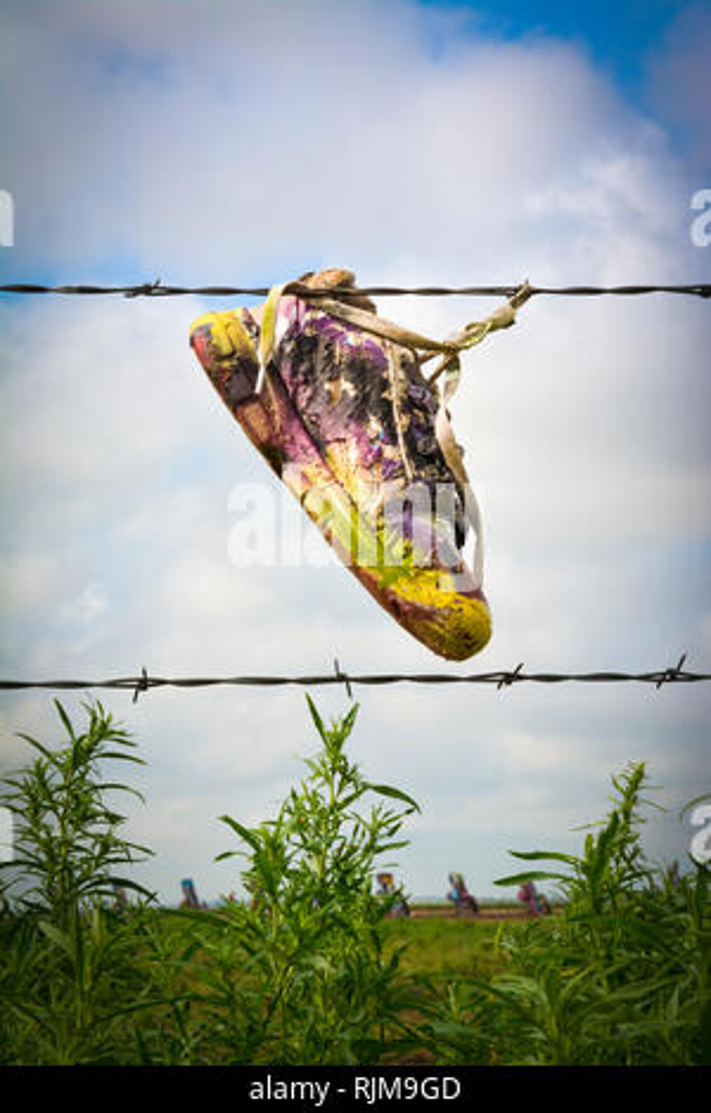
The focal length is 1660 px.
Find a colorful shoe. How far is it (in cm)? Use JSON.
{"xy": [361, 446], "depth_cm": 106.6}
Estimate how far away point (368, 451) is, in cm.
106.4
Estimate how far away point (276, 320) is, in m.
1.080
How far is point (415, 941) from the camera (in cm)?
97.7
